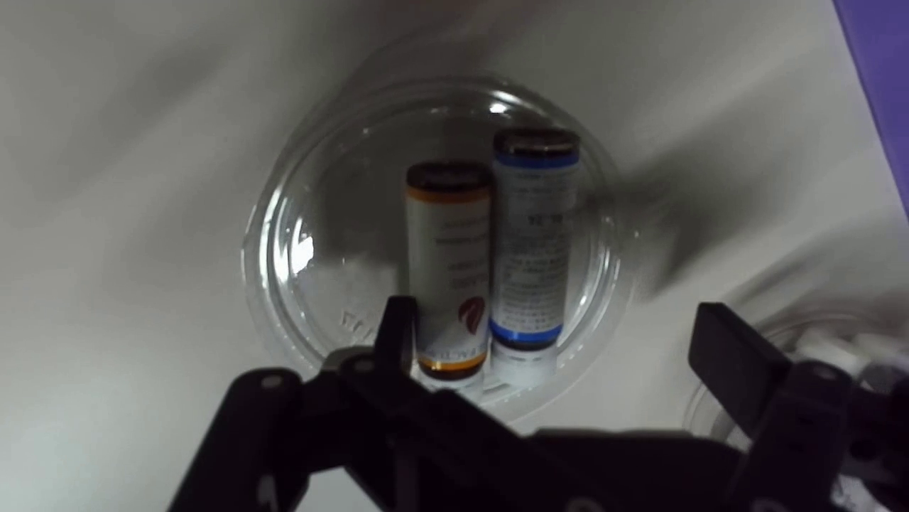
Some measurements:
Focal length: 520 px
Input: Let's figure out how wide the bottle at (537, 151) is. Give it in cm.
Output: About 2.2 centimetres.
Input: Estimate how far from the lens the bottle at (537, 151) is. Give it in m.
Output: About 0.137 metres.
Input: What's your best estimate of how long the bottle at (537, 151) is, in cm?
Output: About 8.0 centimetres.
